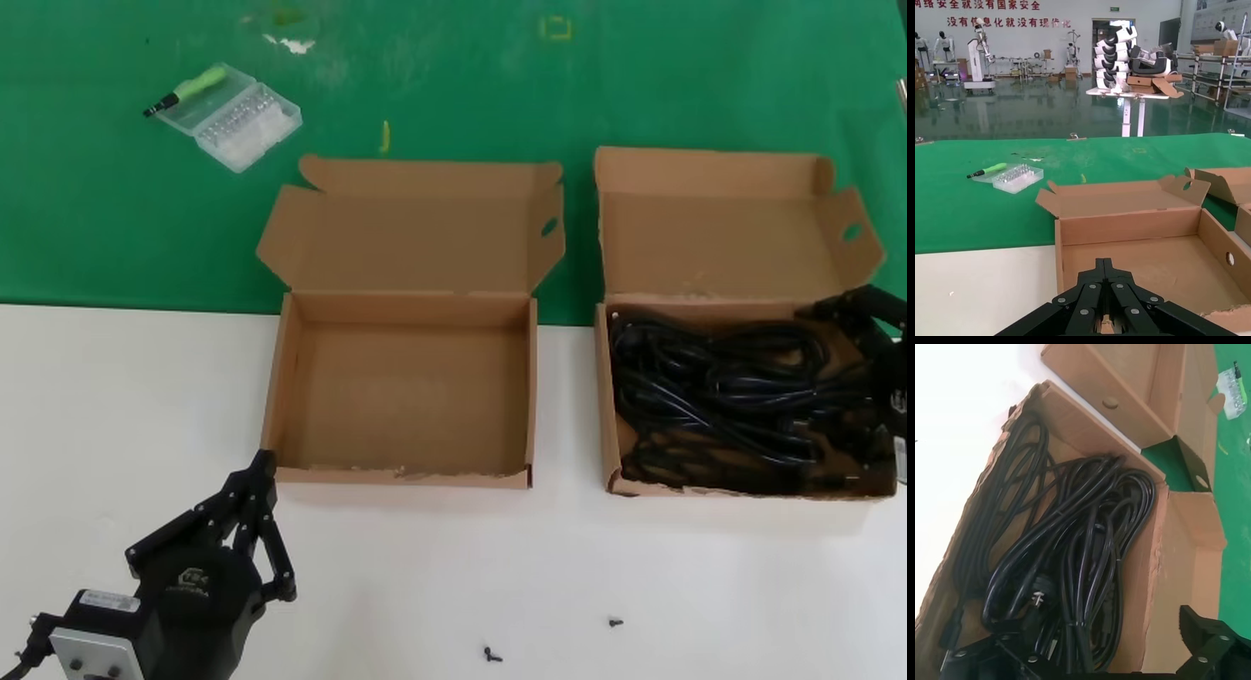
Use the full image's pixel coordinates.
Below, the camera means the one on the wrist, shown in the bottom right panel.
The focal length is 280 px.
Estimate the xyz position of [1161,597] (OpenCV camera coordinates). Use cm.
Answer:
(10.8, 11.8, 37.0)

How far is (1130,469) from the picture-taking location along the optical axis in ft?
1.001

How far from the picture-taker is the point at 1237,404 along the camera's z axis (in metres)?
0.630

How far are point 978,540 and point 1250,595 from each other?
1.890ft

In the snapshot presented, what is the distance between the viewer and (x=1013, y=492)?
245 mm

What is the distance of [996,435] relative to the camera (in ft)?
0.825

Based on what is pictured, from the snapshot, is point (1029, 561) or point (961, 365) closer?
point (1029, 561)

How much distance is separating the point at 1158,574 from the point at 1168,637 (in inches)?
5.24

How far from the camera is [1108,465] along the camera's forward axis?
0.269 meters

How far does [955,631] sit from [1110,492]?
0.592 ft

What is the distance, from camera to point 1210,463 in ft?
1.718

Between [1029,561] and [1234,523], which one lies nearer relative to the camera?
[1029,561]

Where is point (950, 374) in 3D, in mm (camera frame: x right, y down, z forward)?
(-111, -116, 235)

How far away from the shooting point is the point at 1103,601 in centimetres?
28.1

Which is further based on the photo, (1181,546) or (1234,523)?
(1234,523)

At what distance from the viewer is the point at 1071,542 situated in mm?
234

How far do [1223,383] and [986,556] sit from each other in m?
0.656
